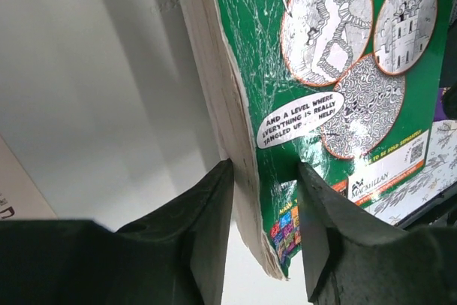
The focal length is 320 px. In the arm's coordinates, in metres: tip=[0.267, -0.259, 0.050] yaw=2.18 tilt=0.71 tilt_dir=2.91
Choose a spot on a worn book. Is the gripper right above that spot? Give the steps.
Worn book: at (317, 19)
Going straight down, the gripper lands at: (263, 168)
Gap right in the picture ≈ 0.016 m
Gap up in the picture ≈ 0.065 m
Picture right, in the arm's axes = (cos(yaw), sin(yaw)) = (cos(2.18), sin(2.18)) = (-0.572, 0.820)
Picture up, in the arm's axes = (-sin(yaw), cos(yaw)) = (-0.820, -0.572)
Move = gap right × picture right + gap up × picture up = 0.016 × (-0.572, 0.820) + 0.065 × (-0.820, -0.572) = (-0.062, -0.024) m
Target = tip + move = (0.267, -0.259) + (-0.062, -0.024) = (0.205, -0.283) m
Length of the move = √((-0.062)² + (-0.024)²) = 0.066 m
Lined up (within 0.02 m)? 0.066 ≥ 0.02, so no
